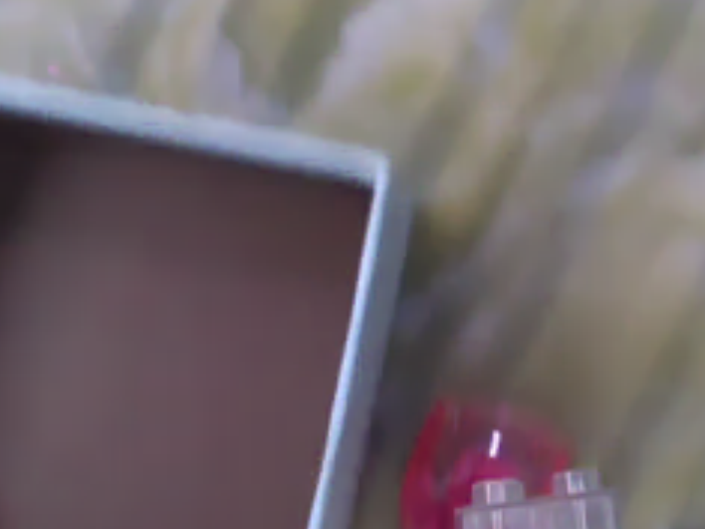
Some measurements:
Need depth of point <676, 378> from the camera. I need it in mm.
337
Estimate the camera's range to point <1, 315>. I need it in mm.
358
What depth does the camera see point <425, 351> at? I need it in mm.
346
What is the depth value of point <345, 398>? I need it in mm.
287
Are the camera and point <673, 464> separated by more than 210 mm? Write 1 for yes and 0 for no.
1
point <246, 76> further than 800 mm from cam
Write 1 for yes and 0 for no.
0
